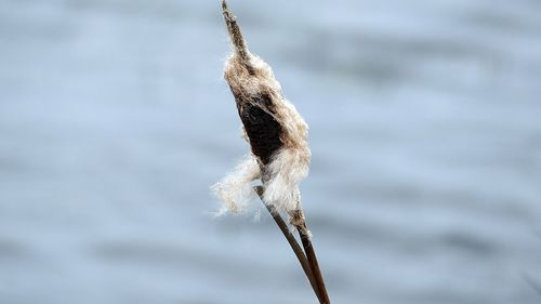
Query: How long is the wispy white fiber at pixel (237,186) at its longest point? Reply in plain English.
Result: Approximately 0.2 feet.
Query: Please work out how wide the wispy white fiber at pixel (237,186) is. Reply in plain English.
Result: About 0.1 feet, judging by the image.
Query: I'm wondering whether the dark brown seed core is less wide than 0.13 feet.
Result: Yes.
